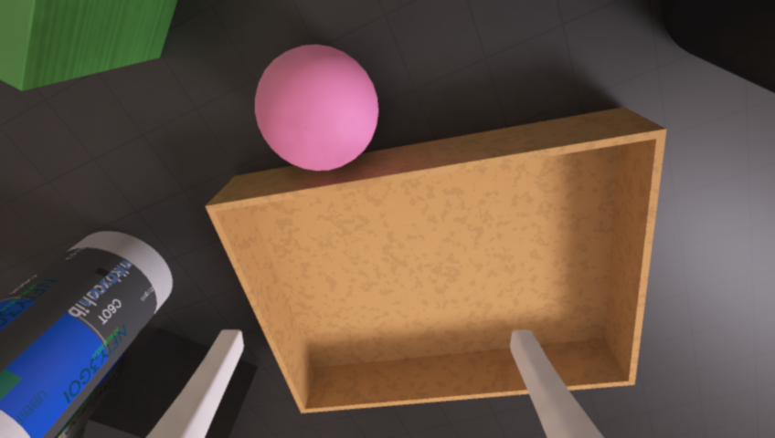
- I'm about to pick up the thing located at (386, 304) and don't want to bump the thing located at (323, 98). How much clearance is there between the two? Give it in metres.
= 0.004
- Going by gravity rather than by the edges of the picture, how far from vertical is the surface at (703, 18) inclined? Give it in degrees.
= 7
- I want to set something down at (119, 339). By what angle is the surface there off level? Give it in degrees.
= 90
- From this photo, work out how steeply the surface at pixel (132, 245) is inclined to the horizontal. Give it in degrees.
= 90
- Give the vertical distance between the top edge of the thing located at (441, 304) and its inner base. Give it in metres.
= 0.027
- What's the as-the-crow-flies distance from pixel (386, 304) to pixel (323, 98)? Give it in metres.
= 0.120
